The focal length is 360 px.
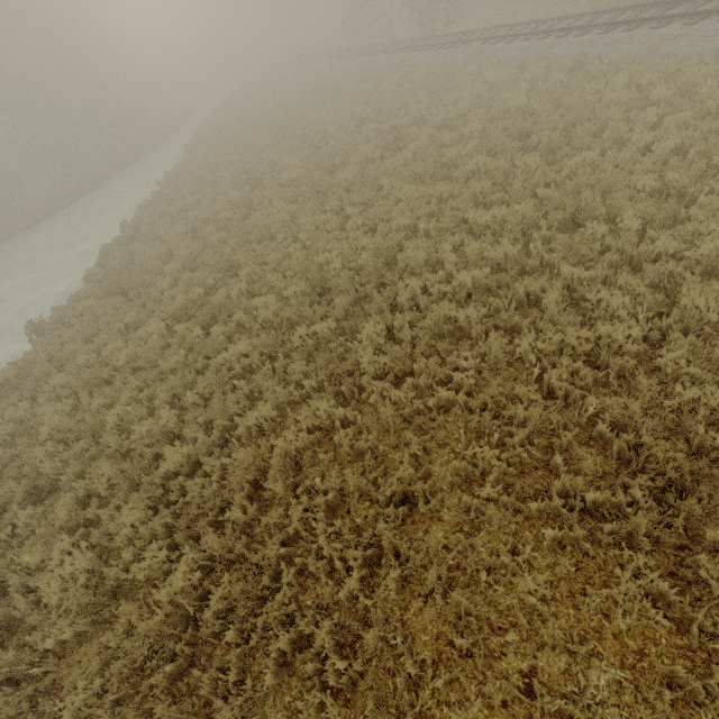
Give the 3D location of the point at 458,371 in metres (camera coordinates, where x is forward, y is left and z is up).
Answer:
(6.17, -1.71, -0.20)

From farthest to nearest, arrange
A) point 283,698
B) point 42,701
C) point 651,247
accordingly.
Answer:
1. point 651,247
2. point 42,701
3. point 283,698

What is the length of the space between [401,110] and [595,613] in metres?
18.3

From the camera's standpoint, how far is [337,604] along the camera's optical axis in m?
4.44

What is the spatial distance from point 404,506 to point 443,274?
4670 millimetres

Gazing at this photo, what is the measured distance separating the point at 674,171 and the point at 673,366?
4.72 metres

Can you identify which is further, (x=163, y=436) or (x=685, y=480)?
(x=163, y=436)

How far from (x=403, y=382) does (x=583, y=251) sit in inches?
160

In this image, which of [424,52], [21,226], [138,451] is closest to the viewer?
[138,451]

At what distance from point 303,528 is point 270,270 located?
7489 mm

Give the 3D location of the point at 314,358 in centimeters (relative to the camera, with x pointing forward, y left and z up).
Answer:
(762, 96, 1)

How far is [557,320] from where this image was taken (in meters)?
5.82

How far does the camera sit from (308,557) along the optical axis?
4.93 meters

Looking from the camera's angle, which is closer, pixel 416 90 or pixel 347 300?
pixel 347 300

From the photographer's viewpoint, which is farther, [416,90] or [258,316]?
[416,90]

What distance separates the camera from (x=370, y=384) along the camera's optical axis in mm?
6488

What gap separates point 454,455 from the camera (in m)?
5.21

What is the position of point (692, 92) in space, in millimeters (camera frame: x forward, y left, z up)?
(9289, -8607, 6894)

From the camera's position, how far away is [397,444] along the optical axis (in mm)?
5633

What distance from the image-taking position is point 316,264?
9.61 metres
